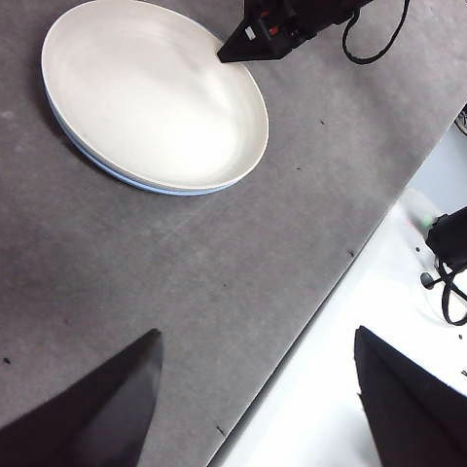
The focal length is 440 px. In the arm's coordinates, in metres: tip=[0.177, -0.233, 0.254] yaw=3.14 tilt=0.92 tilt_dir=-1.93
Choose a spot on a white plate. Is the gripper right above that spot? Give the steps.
White plate: pixel (173, 119)
Where the gripper would land: (126, 419)
Offset right in the picture ≈ 0.007 m
Offset up in the picture ≈ 0.263 m
Picture right, in the arm's axes = (cos(yaw), sin(yaw)) = (cos(3.14), sin(3.14)) = (-1.000, 0.002)
Picture up, in the arm's axes = (-sin(yaw), cos(yaw)) = (-0.002, -1.000)
Move = offset right * picture right + offset up * picture up = 0.007 * (-1.000, 0.002) + 0.263 * (-0.002, -1.000) = (-0.008, -0.263) m
Goal = tip + move = (0.177, -0.233) + (-0.008, -0.263) = (0.169, -0.496) m
Distance to move = sqrt((-0.008)^2 + (-0.263)^2) = 0.263 m
Lined up (within 0.02 m)? 0.263 >= 0.02, so no
